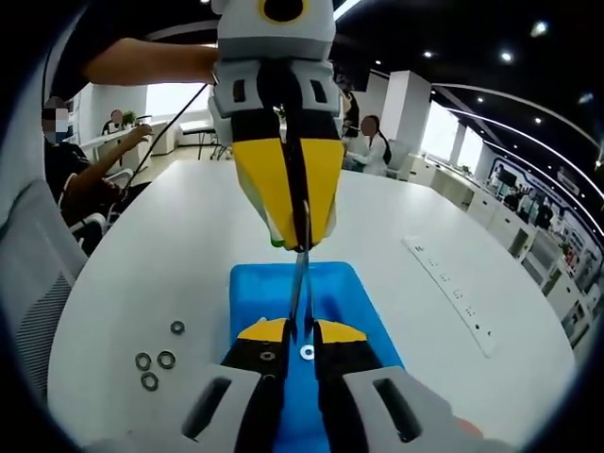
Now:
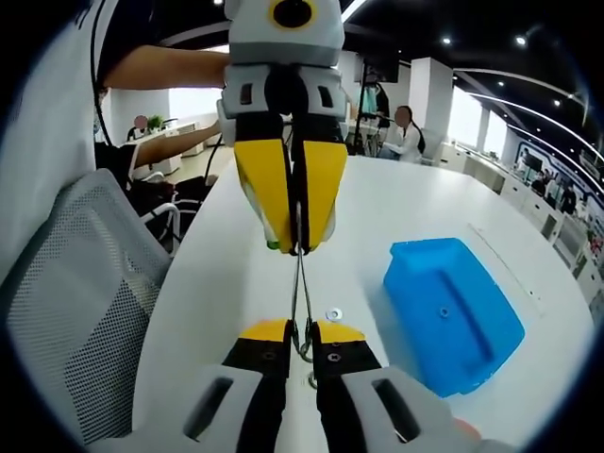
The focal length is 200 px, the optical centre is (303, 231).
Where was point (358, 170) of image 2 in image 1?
hidden
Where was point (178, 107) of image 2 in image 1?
[153, 104]
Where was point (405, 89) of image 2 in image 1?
[377, 99]
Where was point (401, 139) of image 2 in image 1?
[367, 149]
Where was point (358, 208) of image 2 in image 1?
[258, 220]
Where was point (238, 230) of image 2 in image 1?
[138, 238]
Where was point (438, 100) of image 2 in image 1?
[413, 113]
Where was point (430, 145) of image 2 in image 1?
[397, 157]
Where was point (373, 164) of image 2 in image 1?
hidden
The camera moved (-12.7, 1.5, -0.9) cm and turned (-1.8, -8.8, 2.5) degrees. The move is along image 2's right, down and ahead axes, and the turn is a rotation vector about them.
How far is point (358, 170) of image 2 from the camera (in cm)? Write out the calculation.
In image 1: hidden, so can't triangulate
Depth ≈ 54.7 cm
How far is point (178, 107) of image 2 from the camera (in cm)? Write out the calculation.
In image 1: (153, 104)
Lens distortion: too large to triangulate
Depth ≈ 315.3 cm
